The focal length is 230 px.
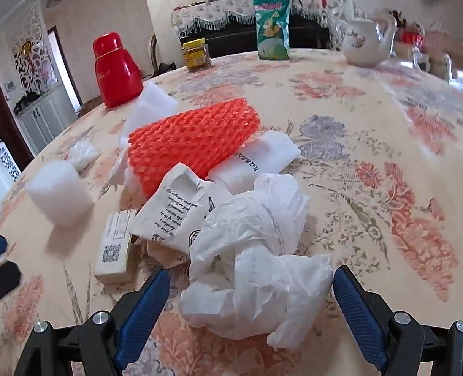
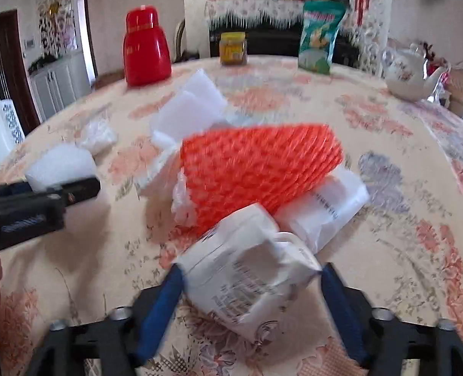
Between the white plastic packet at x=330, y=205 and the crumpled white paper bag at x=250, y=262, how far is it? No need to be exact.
87 mm
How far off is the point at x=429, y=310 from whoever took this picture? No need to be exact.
105 mm
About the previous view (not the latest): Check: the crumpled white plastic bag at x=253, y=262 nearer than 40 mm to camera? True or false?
false
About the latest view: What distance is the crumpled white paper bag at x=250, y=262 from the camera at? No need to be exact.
101 mm
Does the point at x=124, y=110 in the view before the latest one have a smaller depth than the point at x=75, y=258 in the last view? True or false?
false
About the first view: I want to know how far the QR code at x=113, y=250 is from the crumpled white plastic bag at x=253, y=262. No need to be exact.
129 mm
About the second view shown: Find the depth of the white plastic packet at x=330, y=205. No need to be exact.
158 mm
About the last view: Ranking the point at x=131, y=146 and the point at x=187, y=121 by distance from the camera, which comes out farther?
the point at x=131, y=146
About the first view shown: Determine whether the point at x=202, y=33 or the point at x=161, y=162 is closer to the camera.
the point at x=161, y=162
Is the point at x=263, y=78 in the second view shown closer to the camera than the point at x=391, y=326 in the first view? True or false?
false
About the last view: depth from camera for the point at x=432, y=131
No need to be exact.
337 mm
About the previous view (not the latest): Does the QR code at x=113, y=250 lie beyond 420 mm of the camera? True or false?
false
